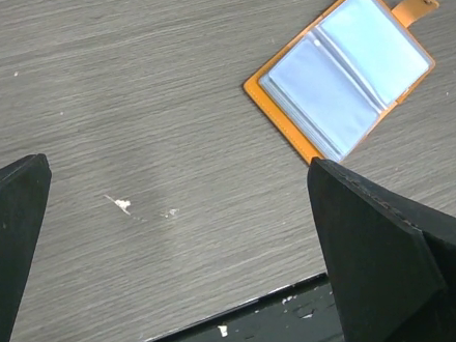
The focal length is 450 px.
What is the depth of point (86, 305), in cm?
32.0
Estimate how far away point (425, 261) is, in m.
0.077
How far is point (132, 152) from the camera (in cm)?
34.6
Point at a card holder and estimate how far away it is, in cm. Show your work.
Position in the image: (342, 73)
Edge pixels: (316, 20), (394, 107)
Apparent size = √((394 − 316)² + (107 − 20)²) = 117 px
Actual size ≈ 10.1 cm
Distance = focal length × actual size / apparent size = 450 × 10.1 / 117 = 38.8 cm
